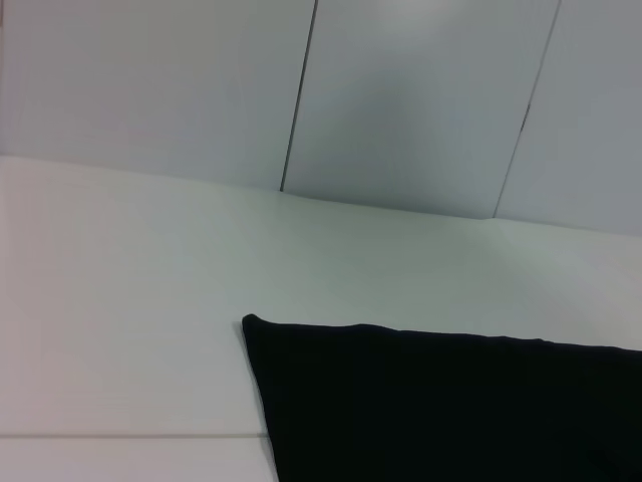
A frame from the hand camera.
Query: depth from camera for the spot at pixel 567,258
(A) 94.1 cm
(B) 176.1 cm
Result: A
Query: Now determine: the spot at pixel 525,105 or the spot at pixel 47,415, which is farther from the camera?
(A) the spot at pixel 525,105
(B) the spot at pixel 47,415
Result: A
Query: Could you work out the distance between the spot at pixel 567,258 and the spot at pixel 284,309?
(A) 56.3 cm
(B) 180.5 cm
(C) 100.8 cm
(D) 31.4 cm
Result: A
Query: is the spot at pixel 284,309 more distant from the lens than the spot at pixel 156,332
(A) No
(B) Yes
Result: B
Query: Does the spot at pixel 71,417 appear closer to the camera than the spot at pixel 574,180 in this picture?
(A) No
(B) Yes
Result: B
